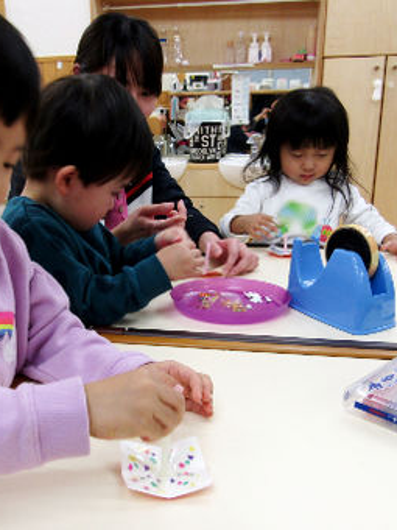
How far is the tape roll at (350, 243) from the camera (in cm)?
87.8
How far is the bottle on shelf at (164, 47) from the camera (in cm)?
315.0
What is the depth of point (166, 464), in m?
0.494
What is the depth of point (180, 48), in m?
3.152
